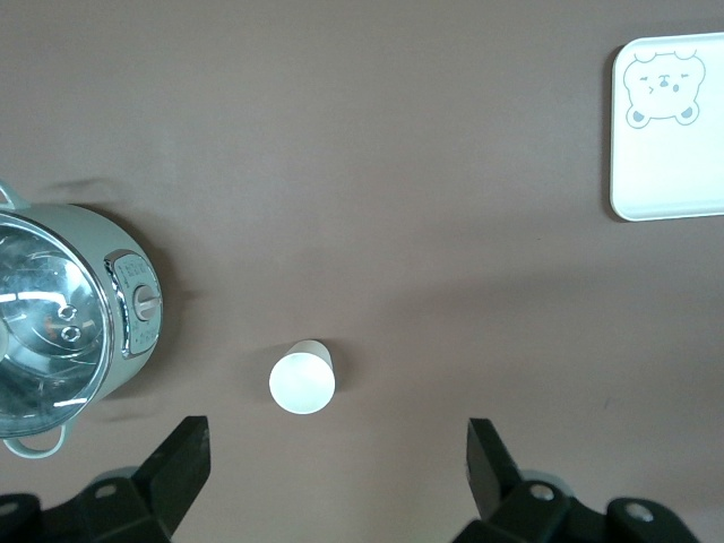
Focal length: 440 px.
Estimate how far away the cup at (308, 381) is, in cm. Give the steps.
Physical size ≈ 7.6 cm
Opposite edges: (283, 356), (328, 402)
Apparent size = √((328 - 283)² + (402 - 356)²) = 64 px
Distance = focal length · physical size / apparent size = 440 · 7.6 / 64 = 52.2 cm
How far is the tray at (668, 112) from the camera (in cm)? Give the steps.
Physical size ≈ 22.0 cm
Opposite edges: (667, 37), (667, 217)
Apparent size = 217 - 37 = 180 px
Distance = focal length · physical size / apparent size = 440 · 22.0 / 180 = 53.8 cm
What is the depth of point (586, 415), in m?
0.616
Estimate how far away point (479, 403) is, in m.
0.610
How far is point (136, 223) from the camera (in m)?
0.562
